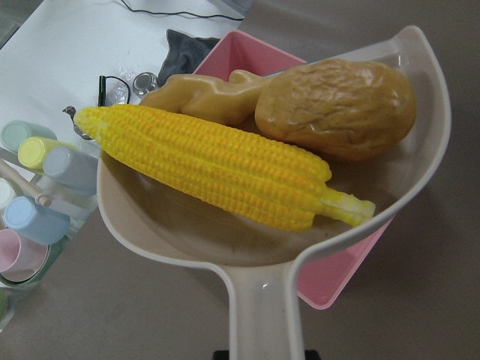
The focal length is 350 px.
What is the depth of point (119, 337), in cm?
49.5
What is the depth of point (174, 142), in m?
0.173
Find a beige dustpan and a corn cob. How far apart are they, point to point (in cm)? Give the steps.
Beige dustpan: pixel (267, 314), depth ≈ 13.4 cm
Corn cob: pixel (217, 169), depth ≈ 16.8 cm
Gap across the image ≈ 6.1 cm
Depth gap = 16.8 - 13.4 = 3.4 cm
Total distance = √(gap across the image² + depth gap²) = √(6.1² + 3.4²) = 7.0 cm
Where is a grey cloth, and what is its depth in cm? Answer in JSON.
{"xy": [184, 46], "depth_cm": 75.8}
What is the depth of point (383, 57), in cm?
19.9
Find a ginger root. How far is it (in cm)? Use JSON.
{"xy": [206, 97], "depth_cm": 19.4}
